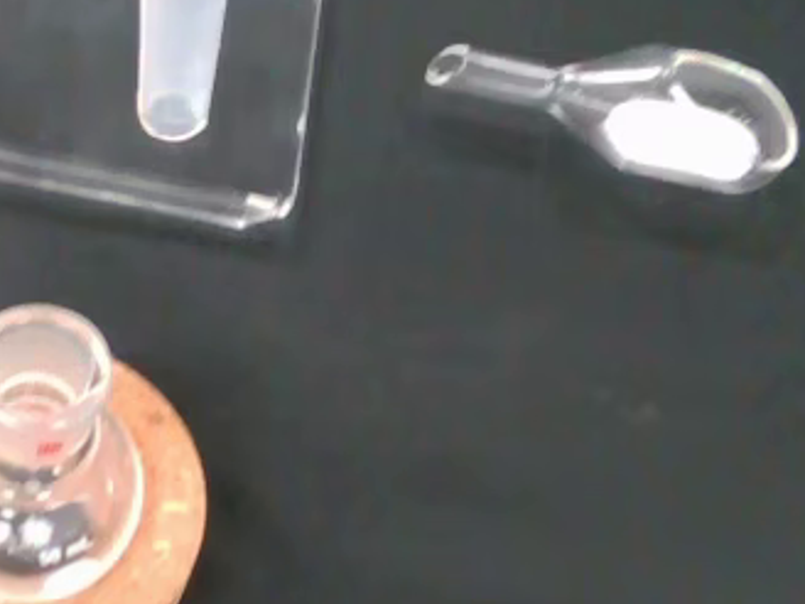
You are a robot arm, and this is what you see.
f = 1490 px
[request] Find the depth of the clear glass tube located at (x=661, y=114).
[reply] 43.0 cm.
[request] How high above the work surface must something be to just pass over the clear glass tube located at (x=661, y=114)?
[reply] 1.6 cm.
